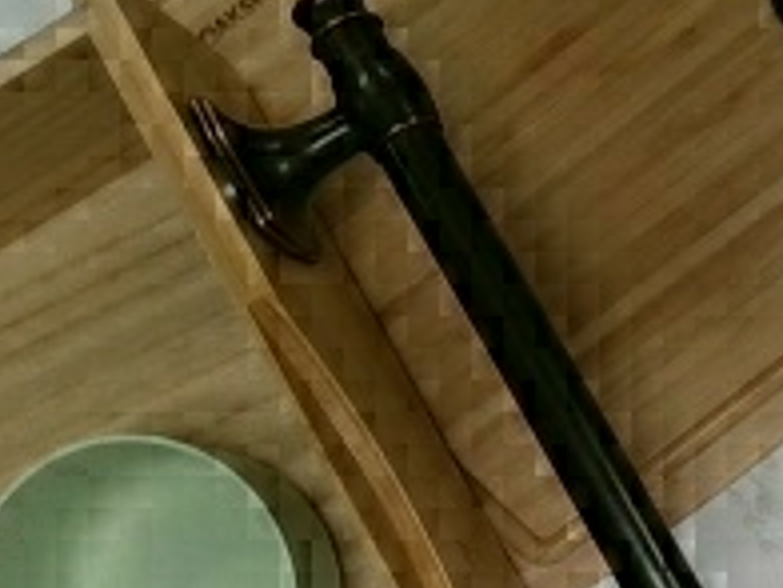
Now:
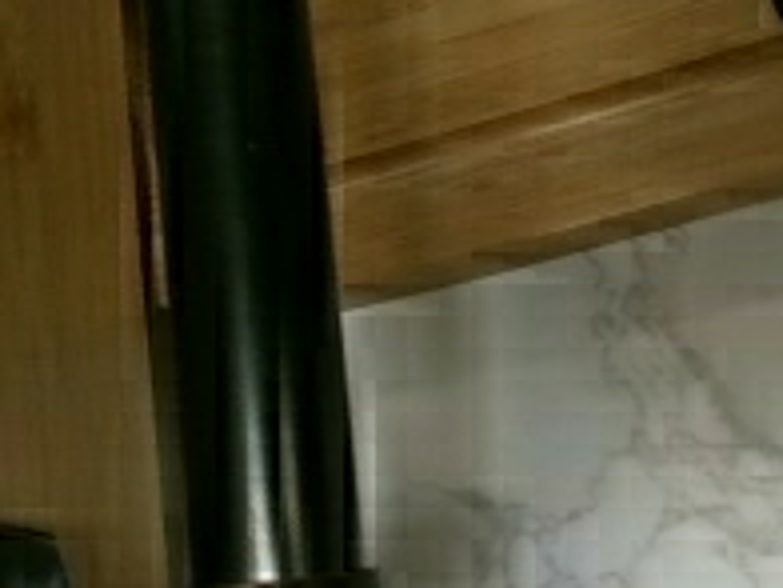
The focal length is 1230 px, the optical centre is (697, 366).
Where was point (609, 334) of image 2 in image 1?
[755, 525]
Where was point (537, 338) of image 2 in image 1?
[719, 543]
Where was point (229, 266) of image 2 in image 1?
[648, 576]
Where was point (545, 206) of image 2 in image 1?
[704, 477]
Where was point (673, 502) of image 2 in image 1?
out of view
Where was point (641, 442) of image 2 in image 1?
out of view
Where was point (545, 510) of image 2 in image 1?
out of view
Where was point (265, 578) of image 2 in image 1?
out of view
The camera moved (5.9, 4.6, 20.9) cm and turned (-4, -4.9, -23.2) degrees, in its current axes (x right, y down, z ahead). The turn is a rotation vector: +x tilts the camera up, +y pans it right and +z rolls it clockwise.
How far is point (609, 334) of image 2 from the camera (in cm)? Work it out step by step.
Match in image 1: (755, 525)
Lens distortion: small
With the camera's turn undone = (755, 525) rotated by (4, 4.9, 23.2) degrees = (807, 472)
Shift in x = 807 − 609 = 198 px
Pixels from centre = 807 − 697 = 110 px
Depth = (focal length × move right − pixels from centre × move ahead) / shift = (1230 × 5.9 − 110 × 20.9) / 198 = (7257 − 2299) / 198 = 4958 / 198 = 25.0 cm
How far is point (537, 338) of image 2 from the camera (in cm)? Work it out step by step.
Match in image 1: (719, 543)
Lens distortion: small
With the camera's turn undone = (719, 543) rotated by (4, 4.9, 23.2) degrees = (767, 474)
Shift in x = 767 − 537 = 230 px
Pixels from centre = 767 − 697 = 70 px
Depth = (focal length × move right − pixels from centre × move ahead) / shift = (1230 × 5.9 − 70 × 20.9) / 230 = (7257 − 1463) / 230 = 5794 / 230 = 25.2 cm
